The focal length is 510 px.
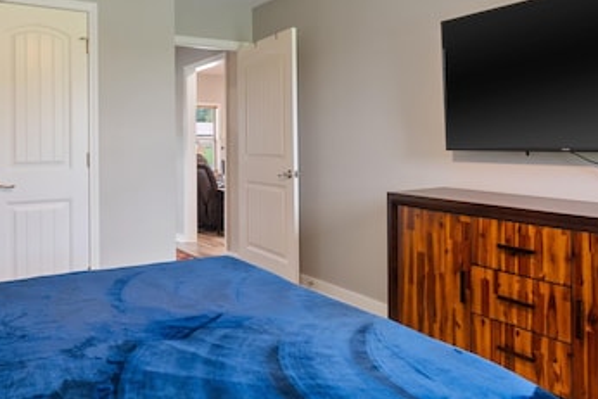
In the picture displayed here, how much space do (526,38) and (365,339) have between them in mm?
1959

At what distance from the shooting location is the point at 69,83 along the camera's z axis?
3.16 metres

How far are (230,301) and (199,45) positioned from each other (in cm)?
336

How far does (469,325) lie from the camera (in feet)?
8.46

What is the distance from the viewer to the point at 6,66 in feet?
9.55

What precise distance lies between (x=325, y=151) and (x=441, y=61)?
1.18 meters

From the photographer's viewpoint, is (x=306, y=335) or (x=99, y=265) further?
(x=99, y=265)

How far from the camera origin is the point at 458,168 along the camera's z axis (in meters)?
3.13

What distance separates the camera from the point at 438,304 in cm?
270

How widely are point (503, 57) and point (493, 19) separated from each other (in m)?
0.21

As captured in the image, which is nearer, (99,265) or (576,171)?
(576,171)

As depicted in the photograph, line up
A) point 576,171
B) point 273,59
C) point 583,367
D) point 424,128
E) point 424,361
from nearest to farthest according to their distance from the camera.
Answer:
point 424,361 < point 583,367 < point 576,171 < point 424,128 < point 273,59

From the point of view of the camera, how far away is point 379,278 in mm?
3655

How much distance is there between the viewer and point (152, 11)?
3.46 metres

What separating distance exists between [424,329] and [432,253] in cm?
39

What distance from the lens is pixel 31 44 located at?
2.99 m

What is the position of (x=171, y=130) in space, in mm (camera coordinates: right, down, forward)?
(-935, -509, 3610)

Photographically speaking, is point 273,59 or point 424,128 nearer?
point 424,128

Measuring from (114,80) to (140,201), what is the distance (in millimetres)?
871

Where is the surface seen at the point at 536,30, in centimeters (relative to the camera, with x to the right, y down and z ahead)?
(111, -82, 257)

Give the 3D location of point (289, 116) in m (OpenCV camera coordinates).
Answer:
(-0.09, -0.64, 3.85)

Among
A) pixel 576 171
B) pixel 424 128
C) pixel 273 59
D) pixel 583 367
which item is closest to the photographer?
pixel 583 367

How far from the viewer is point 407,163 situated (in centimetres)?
342
